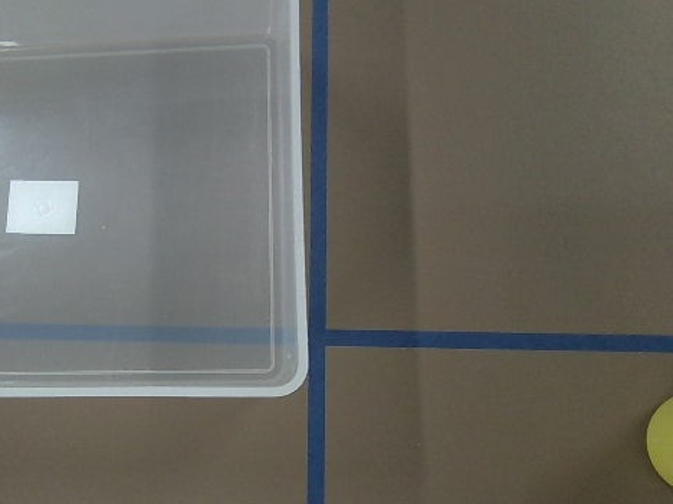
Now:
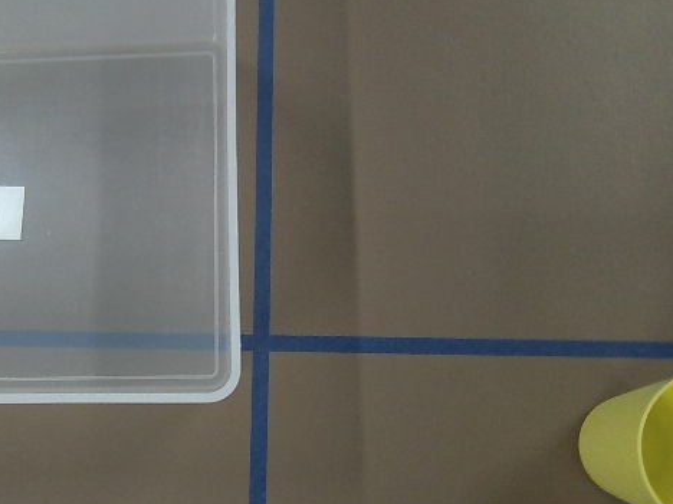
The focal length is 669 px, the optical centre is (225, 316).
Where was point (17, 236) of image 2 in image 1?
[72, 230]
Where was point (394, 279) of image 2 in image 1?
[454, 272]
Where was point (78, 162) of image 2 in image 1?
[132, 157]
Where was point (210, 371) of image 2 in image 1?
[267, 365]
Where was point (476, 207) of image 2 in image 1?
[538, 199]
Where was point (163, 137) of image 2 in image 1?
[217, 130]
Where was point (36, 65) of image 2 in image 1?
[89, 59]
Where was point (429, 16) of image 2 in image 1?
[487, 4]
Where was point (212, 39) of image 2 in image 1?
[266, 32]
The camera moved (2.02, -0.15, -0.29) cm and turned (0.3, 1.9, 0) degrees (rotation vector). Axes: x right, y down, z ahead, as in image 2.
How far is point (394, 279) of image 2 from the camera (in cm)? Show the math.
Match in image 1: (454, 272)
Lens distortion: small
Corrected for the turn = (454, 272) rotated by (-0.3, -1.9, 0) degrees = (429, 276)
Disparity in x = 429 - 394 = 35 px
Pixels from centre = 429 - 225 = 204 px
Depth = (focal length * move right - pixels from centre * move ahead) / disparity = (669 * 2.02 - 204 * (-0.29)) / 35 = (1351.38 - (-59.16)) / 35 = 1410.54 / 35 = 40.3 cm
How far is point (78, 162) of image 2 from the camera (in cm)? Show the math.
Match in image 1: (132, 157)
Lens distortion: small
Corrected for the turn = (132, 157) rotated by (-0.3, -1.9, 0) degrees = (109, 160)
Disparity in x = 109 - 78 = 31 px
Pixels from centre = 109 - 225 = -116 px
Depth = (focal length * move right - pixels from centre * move ahead) / disparity = (669 * 2.02 - (-116) * (-0.29)) / 31 = (1351.38 - 33.64) / 31 = 1317.74 / 31 = 42.5 cm
